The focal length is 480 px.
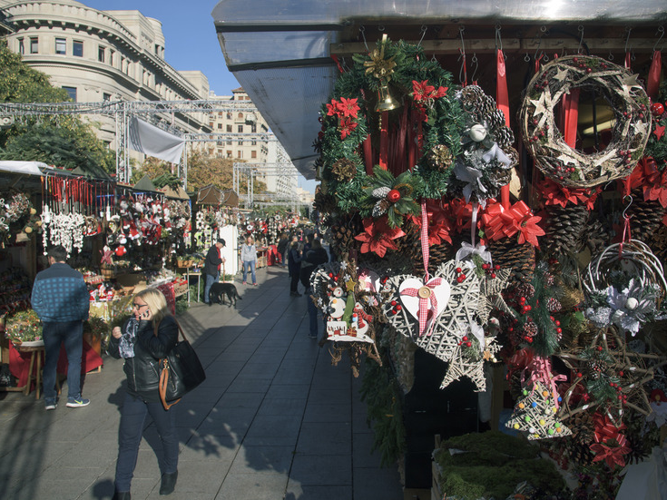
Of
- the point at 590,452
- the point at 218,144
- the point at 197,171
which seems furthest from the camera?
the point at 218,144

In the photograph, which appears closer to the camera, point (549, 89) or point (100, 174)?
point (549, 89)

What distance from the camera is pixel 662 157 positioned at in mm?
1729

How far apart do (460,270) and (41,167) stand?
6.15 metres

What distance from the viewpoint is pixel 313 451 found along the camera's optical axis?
14.9 ft

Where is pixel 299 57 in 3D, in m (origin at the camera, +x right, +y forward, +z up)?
(-0.16, 2.20, 0.89)

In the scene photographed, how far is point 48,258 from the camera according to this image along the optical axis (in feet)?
19.9

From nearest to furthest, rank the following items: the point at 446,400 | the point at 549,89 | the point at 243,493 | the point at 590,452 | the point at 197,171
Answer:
the point at 549,89
the point at 590,452
the point at 446,400
the point at 243,493
the point at 197,171

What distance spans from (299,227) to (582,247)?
91.3ft

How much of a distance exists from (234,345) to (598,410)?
23.6 ft

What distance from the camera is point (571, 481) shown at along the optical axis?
2762 millimetres

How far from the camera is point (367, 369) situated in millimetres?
4563

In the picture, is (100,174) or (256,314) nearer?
(100,174)

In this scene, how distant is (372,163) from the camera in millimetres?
2222

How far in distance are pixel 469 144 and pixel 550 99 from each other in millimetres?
320

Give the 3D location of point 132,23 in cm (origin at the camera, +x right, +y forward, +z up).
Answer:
(-1921, 4622, 2166)

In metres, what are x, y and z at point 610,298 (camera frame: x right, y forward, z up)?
(1.07, 1.82, -0.19)

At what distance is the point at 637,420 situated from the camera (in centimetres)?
201

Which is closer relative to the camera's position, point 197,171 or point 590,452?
point 590,452

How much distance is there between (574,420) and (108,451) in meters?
4.27

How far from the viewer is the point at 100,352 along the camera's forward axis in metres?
7.30

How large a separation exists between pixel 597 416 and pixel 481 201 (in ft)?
3.48

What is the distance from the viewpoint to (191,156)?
1327 inches
